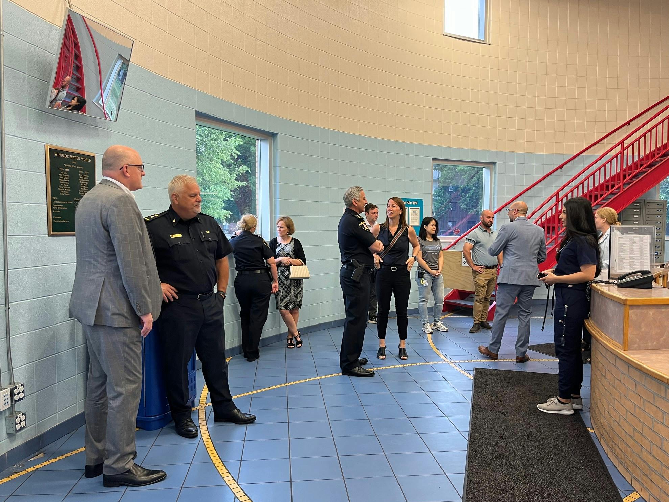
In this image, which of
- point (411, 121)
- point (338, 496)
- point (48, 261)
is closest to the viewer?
point (338, 496)

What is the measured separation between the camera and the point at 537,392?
176 inches

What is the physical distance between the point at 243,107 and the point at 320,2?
7.20 feet

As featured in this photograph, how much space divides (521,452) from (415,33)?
7.06 m

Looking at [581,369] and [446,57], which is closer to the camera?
[581,369]

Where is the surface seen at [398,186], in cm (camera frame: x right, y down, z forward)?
(110, -111, 819)

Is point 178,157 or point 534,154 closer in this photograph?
point 178,157

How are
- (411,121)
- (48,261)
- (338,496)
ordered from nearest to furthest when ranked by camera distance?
(338,496) < (48,261) < (411,121)

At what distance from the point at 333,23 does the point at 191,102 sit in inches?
118

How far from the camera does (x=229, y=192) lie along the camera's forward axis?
19.7ft

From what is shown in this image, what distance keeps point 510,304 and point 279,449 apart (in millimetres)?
3213

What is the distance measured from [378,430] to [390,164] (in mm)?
5293

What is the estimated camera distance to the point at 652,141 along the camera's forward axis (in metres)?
9.16

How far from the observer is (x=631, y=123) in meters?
9.34

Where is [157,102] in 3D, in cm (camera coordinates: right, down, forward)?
(-170, -143, 461)

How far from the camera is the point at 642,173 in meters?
8.23

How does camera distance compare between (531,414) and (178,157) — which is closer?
(531,414)

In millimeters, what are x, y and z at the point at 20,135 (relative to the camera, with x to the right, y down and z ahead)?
(-2048, -755, 3137)

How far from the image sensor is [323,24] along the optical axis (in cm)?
683

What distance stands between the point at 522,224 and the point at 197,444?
3.99 meters

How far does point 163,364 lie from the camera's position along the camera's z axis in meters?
3.66

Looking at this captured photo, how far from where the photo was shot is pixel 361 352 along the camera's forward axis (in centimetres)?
525

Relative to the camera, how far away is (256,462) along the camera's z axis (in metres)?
3.13
